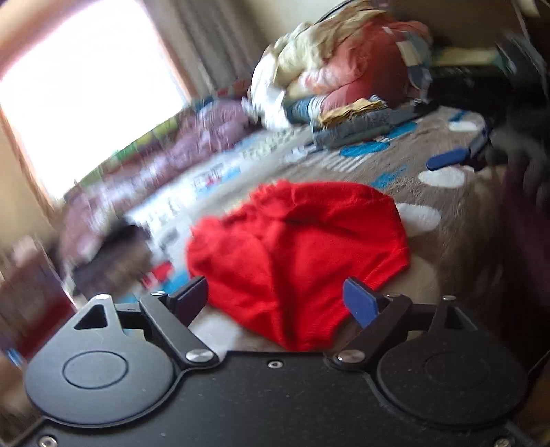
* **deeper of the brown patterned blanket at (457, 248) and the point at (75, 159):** point at (75, 159)
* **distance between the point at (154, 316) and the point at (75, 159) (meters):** 2.1
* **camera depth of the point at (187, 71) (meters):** 1.7
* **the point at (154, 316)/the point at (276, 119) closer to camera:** point at (154, 316)
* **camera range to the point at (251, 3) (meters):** 1.6
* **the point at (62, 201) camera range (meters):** 1.4
